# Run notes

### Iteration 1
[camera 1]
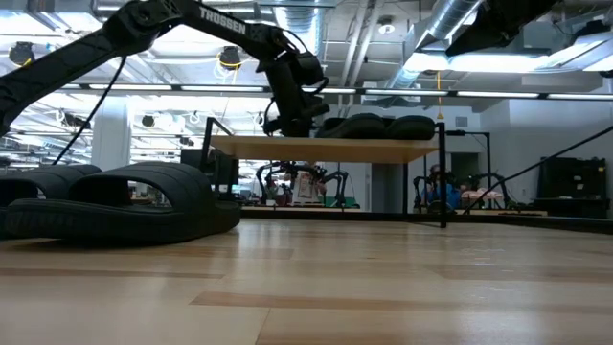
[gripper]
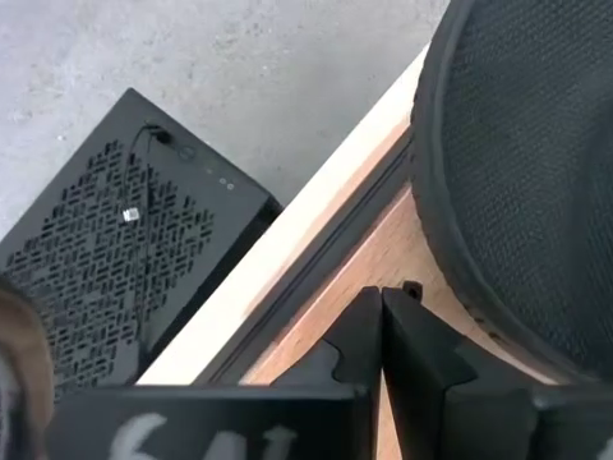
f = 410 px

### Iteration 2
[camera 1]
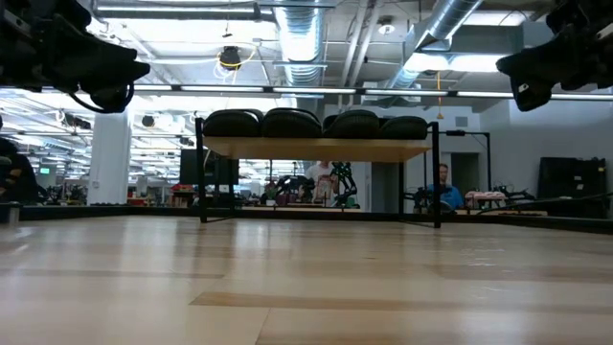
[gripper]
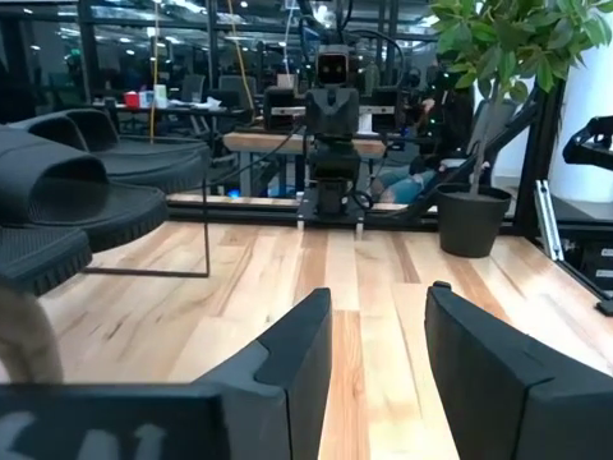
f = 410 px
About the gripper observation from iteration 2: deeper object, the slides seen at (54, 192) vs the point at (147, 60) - The point at (147, 60)
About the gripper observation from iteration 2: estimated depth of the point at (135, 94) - 4.55 m
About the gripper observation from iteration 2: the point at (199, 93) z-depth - 4.48 m
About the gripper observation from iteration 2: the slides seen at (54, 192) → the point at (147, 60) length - 4.75 m
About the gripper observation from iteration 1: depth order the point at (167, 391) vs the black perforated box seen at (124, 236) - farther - The black perforated box seen at (124, 236)
